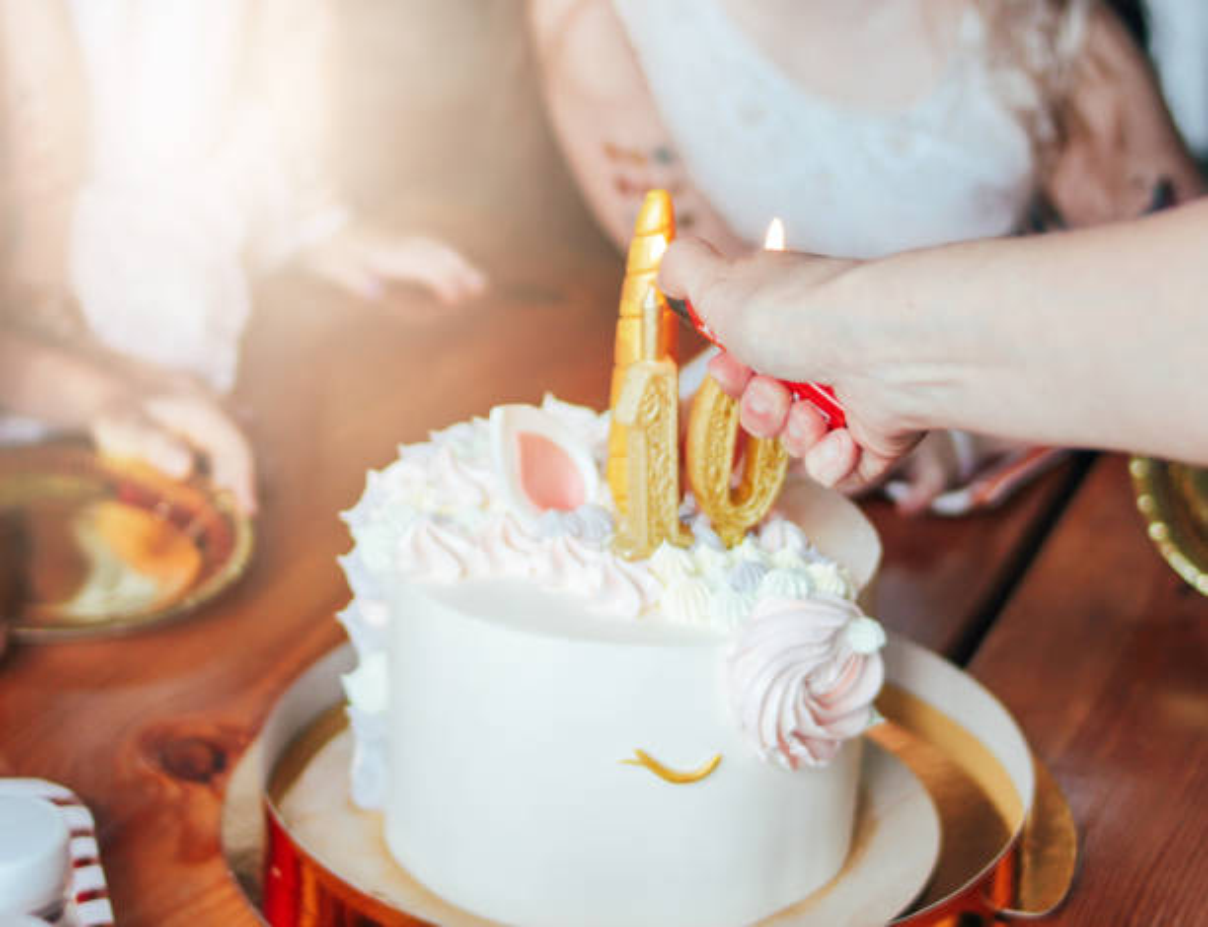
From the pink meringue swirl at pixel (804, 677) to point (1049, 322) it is 151 millimetres.
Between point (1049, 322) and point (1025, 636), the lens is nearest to point (1049, 322).
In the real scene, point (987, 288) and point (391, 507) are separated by 239 millimetres, point to point.
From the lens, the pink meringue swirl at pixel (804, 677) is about 706 millimetres away.
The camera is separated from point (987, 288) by 639 millimetres.
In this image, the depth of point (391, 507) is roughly 766 millimetres.
